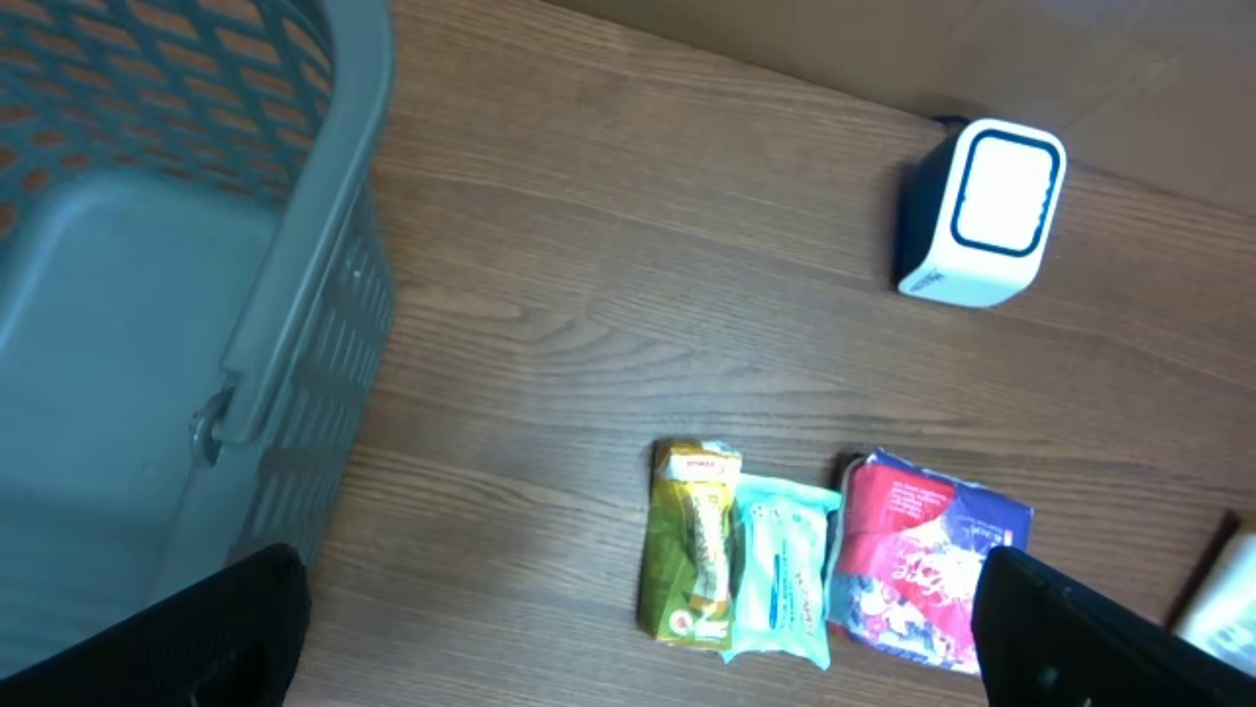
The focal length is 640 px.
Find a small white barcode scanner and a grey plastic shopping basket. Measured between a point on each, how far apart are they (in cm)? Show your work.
Small white barcode scanner: pixel (988, 179), depth ≈ 46.2 cm
Grey plastic shopping basket: pixel (199, 281), depth ≈ 42.5 cm
Difference in the image plane ≈ 55.6 cm
Depth difference = 46.2 − 42.5 = 3.7 cm
Total distance = √(difference in the image plane² + depth difference²) = √(55.6² + 3.7²) = 55.7 cm
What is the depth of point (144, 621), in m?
0.070
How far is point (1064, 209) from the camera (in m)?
0.558
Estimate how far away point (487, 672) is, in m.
0.428
